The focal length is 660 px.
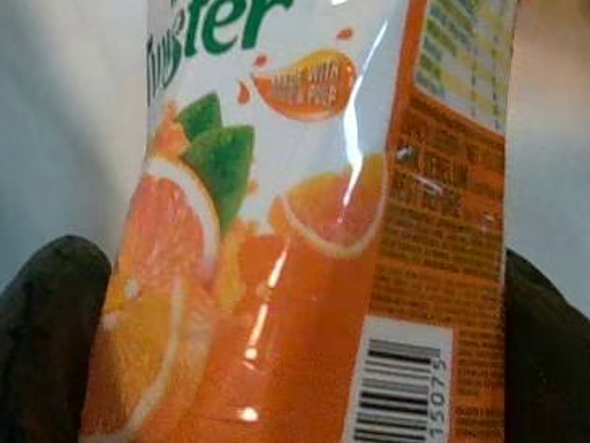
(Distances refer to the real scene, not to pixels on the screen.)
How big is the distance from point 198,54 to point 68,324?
0.04 m

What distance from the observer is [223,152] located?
0.07m

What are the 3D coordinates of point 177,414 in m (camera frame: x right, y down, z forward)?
(-0.012, 0.020, 0.066)

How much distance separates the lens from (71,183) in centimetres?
21.7

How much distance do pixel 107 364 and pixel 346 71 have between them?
0.04m

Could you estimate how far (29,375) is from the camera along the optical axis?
0.07m

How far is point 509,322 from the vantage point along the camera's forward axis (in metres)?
0.08

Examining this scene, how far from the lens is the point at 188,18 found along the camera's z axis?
0.08 meters

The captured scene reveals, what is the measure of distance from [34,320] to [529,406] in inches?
2.20

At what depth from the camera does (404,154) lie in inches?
2.78

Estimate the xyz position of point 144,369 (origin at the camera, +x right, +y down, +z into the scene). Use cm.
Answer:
(-1.6, 1.6, 6.9)

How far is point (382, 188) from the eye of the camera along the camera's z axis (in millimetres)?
69

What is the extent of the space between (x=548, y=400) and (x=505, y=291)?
16 millimetres

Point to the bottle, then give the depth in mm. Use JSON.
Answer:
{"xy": [316, 207], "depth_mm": 68}

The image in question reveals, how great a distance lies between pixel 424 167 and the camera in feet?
0.24
